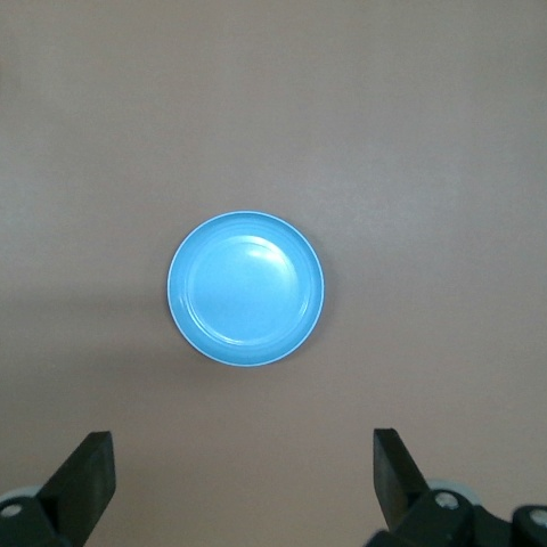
[request] The blue plate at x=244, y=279 left of the gripper?
[reply] Yes.
[request] If the end effector travels 30cm straight along where it's pointed, does it stop short of the blue plate?
[reply] Yes.
